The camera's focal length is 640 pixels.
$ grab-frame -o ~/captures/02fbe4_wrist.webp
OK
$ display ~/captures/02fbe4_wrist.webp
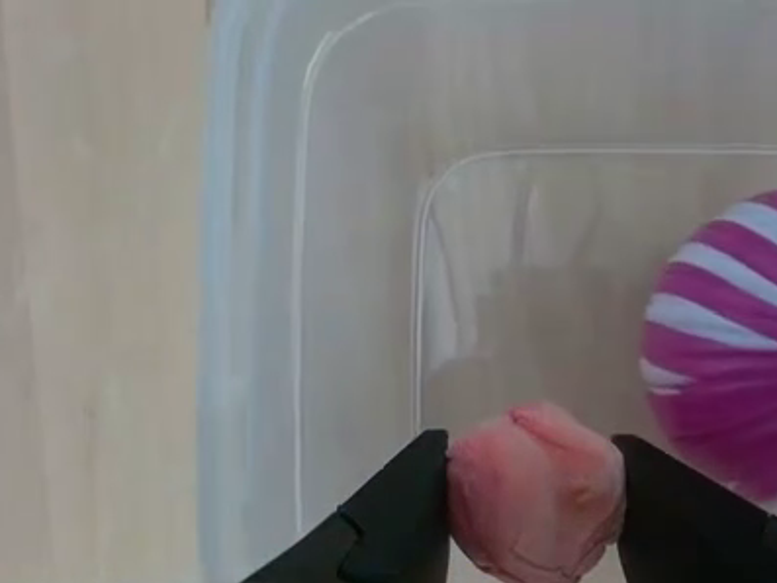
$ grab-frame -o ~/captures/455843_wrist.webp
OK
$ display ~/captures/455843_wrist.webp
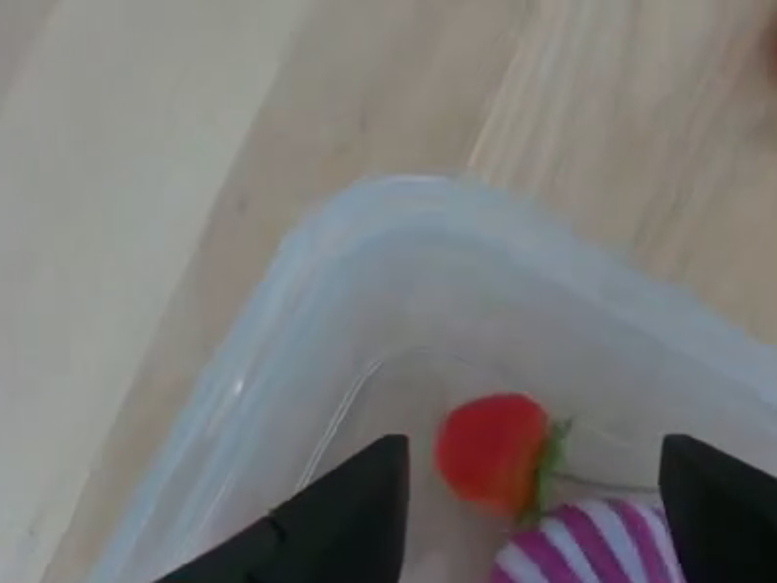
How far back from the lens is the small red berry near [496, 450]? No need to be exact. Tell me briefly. It's roughly 6 in from the lens.
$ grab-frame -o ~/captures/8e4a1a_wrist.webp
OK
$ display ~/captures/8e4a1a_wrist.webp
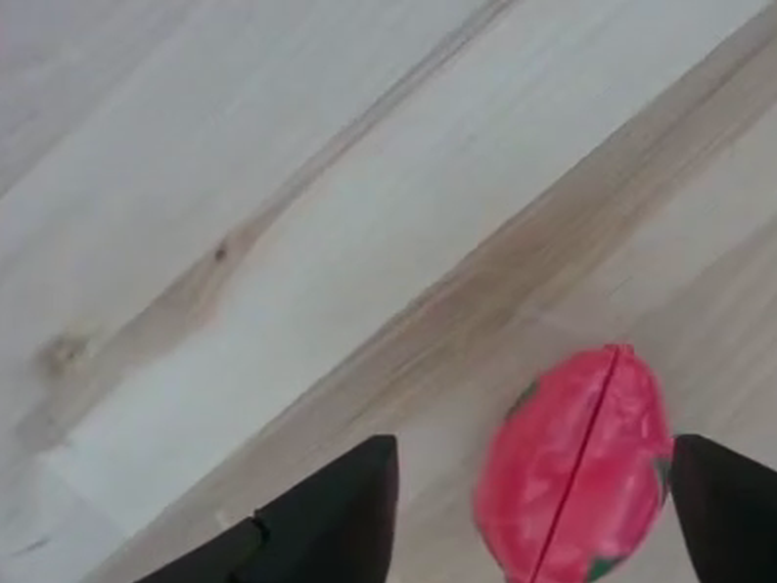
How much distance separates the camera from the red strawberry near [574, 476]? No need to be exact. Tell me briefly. The depth is 6 in.
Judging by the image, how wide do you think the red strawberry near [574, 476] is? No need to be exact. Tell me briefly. 2 in wide.
